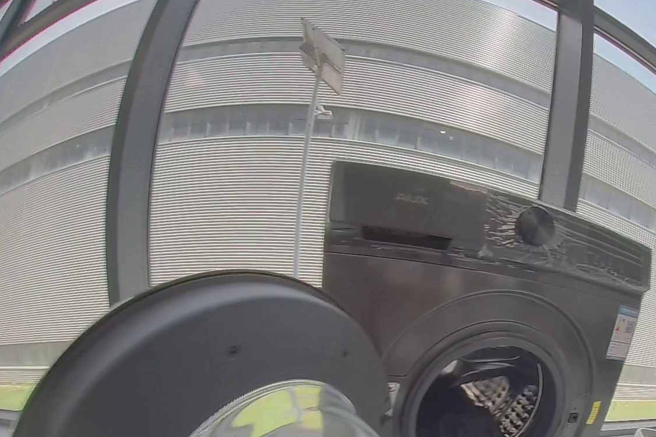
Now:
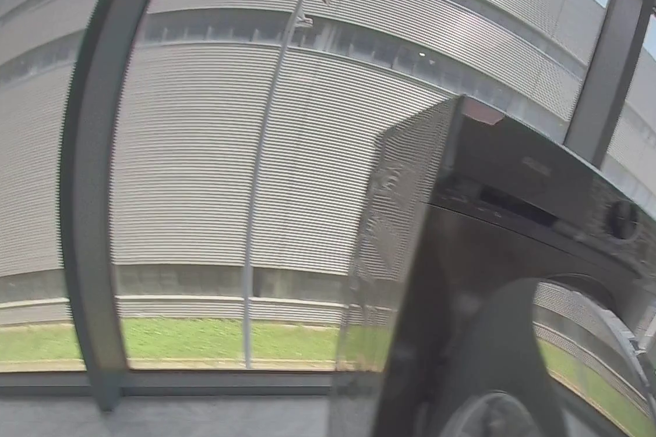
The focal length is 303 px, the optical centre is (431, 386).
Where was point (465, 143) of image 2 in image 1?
[338, 198]
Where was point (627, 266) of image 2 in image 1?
[563, 273]
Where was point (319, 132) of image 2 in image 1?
[313, 214]
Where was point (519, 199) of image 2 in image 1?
[401, 231]
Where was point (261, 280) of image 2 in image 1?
hidden
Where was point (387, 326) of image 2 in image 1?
hidden
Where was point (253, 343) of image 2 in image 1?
hidden
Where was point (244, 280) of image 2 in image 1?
hidden
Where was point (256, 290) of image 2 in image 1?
hidden
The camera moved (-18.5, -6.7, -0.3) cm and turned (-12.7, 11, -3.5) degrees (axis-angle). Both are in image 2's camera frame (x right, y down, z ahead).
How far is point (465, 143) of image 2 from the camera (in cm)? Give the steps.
In image 1: (338, 198)
Lens distortion: too large to triangulate
Depth ≈ 24.4 cm
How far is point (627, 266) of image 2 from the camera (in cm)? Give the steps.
In image 1: (563, 273)
Lens distortion: too large to triangulate
Depth ≈ 42.3 cm
